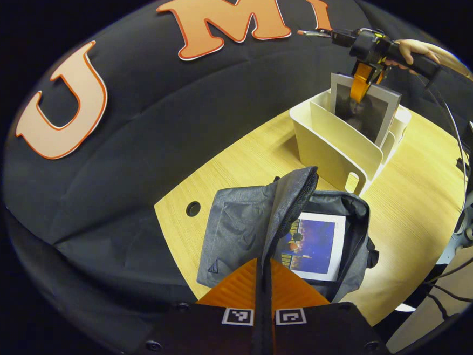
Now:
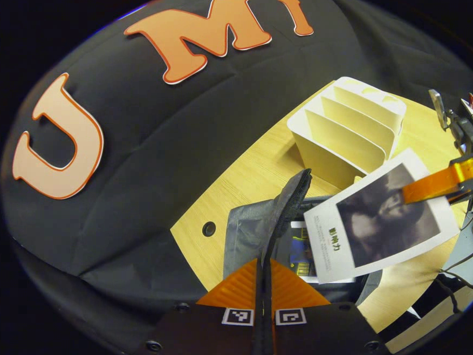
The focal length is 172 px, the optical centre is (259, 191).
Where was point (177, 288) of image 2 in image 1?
[151, 269]
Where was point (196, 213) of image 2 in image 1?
[182, 191]
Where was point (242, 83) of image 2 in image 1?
[254, 70]
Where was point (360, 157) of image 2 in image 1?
[357, 155]
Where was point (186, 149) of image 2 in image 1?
[185, 125]
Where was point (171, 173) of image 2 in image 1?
[165, 148]
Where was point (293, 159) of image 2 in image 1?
[289, 150]
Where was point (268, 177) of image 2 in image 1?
[262, 164]
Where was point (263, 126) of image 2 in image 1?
[265, 115]
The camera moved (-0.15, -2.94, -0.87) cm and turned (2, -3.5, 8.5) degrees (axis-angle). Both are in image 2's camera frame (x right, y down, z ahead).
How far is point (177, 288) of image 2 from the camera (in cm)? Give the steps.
In image 1: (151, 269)
Lens distortion: too large to triangulate
Depth by eye ≈ 56.5 cm
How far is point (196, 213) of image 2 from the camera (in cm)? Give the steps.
In image 1: (182, 191)
Lens distortion: too large to triangulate
Depth by eye ≈ 60.9 cm
